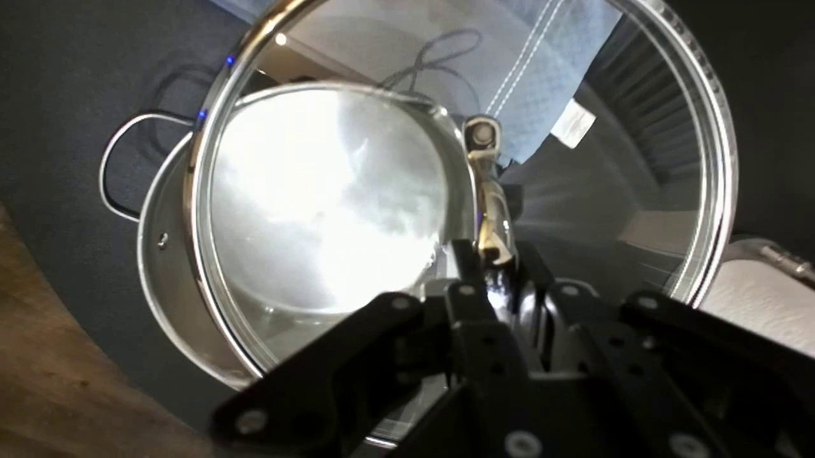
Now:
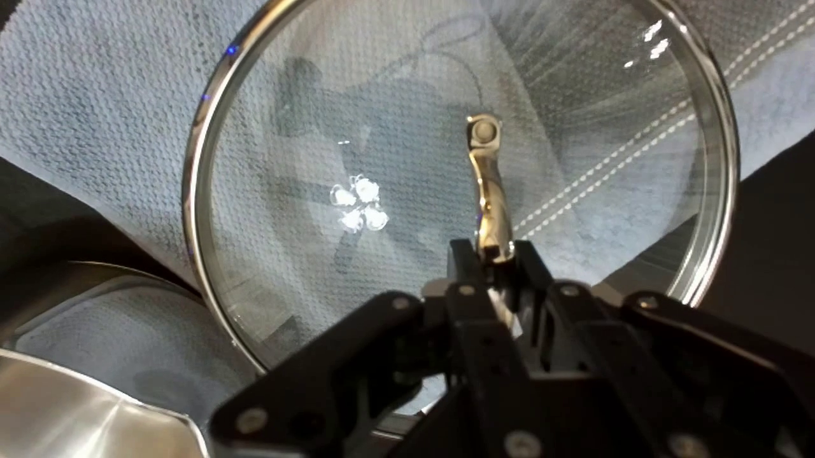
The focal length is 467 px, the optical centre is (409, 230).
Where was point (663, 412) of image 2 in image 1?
on the gripper
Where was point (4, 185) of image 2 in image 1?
[197, 47]
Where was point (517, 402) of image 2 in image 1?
on the gripper
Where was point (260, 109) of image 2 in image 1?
out of view
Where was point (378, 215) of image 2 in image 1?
out of view
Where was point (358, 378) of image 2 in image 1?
on the gripper
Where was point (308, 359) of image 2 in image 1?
on the gripper
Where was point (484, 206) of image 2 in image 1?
moved
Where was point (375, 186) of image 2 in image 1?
out of view
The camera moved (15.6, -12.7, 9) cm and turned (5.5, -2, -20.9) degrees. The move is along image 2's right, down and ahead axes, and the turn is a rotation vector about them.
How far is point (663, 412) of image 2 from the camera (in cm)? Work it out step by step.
Same point in image 1: it moves with the camera, so can't triangulate
Estimated depth ≈ 7.6 cm
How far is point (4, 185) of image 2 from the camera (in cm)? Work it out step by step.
Same point in image 1: (197, 47)
Lens distortion: small
With the camera's turn undone = (197, 47) rotated by (-5.5, 2, 20.9) degrees = (291, 41)
Disparity in x = 291 − 4 = 287 px
Pixels from centre = 291 − 409 = -118 px
Depth = (focal length × move right − pixels from centre × move ahead) ÷ disparity = (467 × 15.6 − (-118) × 9) ÷ 287 = (7285.2 − (-1062)) ÷ 287 = 8347.2 ÷ 287 = 29.1 cm
